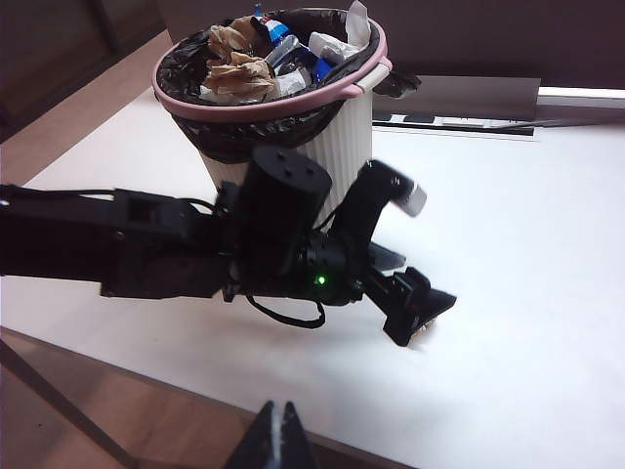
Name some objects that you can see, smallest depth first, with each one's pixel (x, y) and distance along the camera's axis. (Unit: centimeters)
1. crumpled brown paper: [246, 76], 43.6 cm
2. white trash bin: [345, 145], 45.7 cm
3. black trash bag: [398, 84], 46.8 cm
4. black trash bag: [181, 73], 49.3 cm

